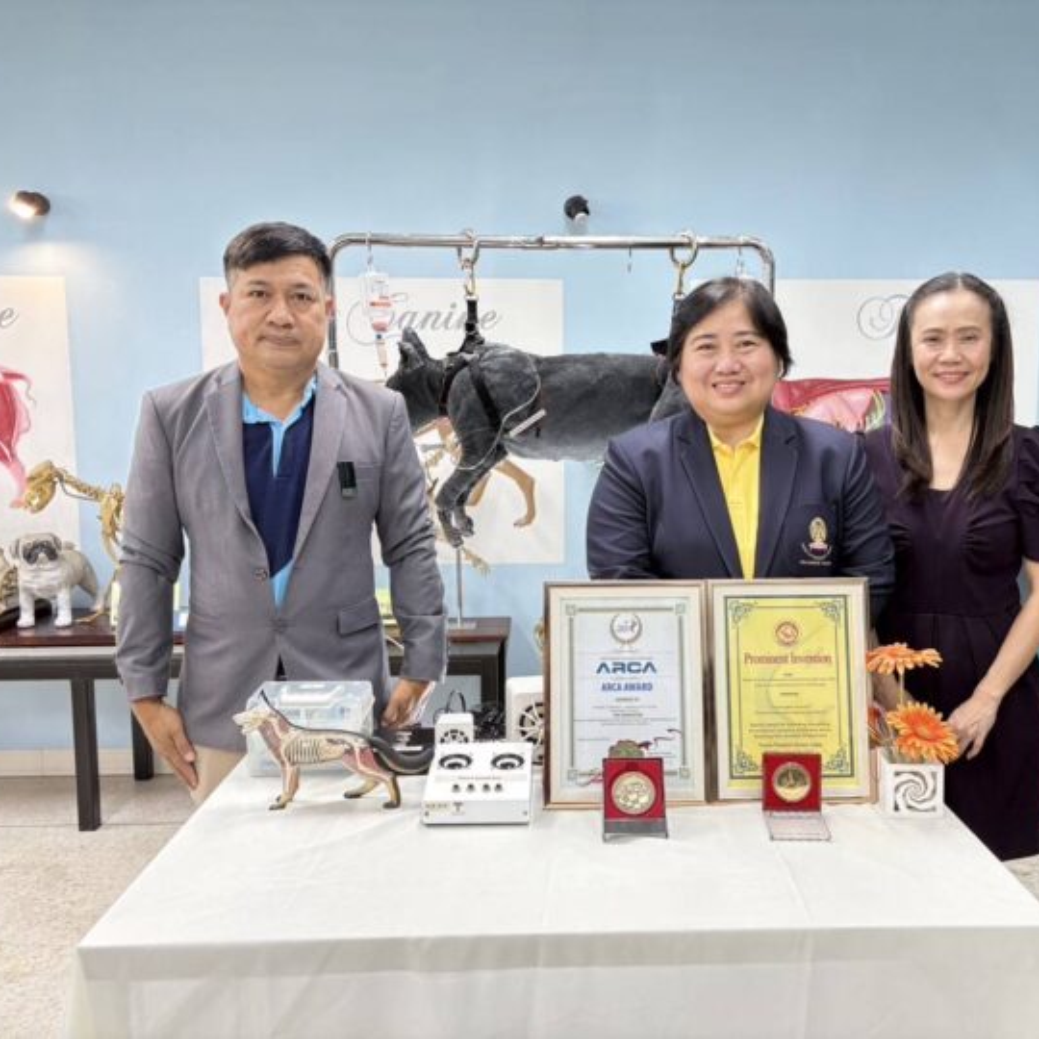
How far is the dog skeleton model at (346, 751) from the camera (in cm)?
135.4
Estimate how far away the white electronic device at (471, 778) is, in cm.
129.4
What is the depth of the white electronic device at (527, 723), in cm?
151.8
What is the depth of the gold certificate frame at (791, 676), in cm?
133.5
